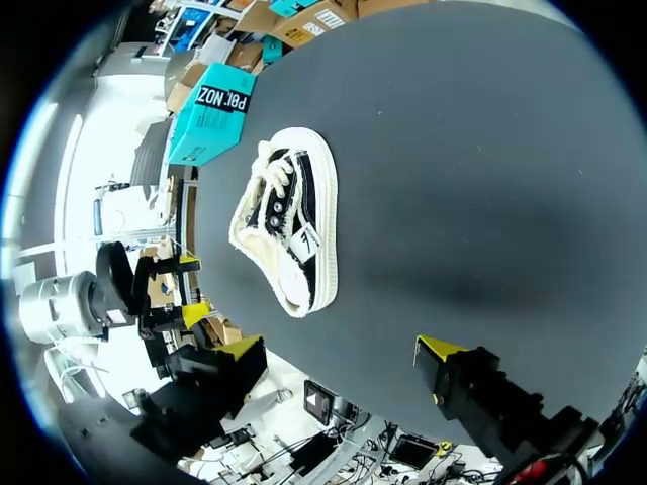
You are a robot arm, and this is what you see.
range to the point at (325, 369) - 31.0 cm
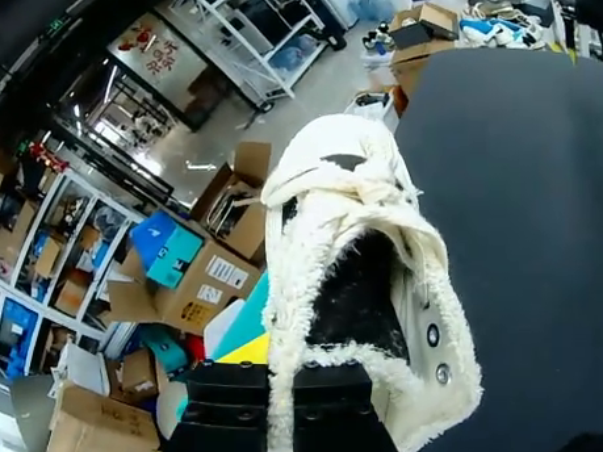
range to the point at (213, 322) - 126.9 cm
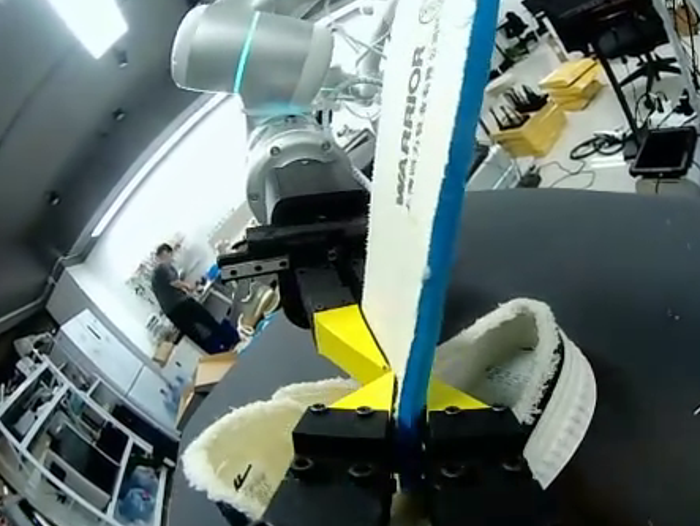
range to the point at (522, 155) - 191.3 cm
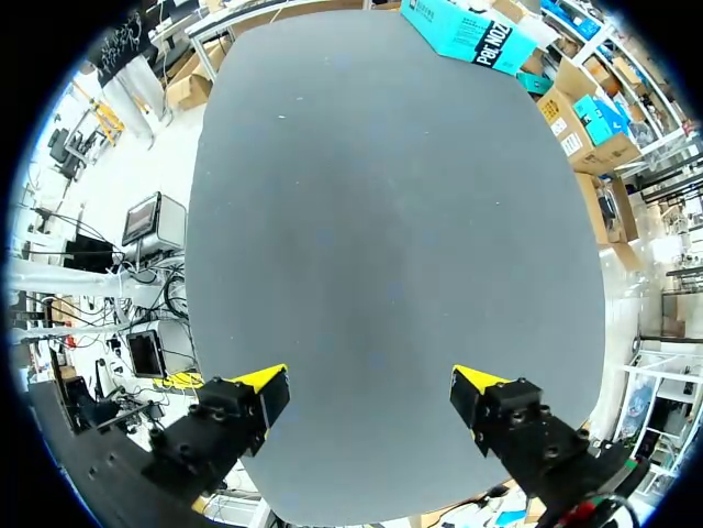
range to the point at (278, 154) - 25.0 cm
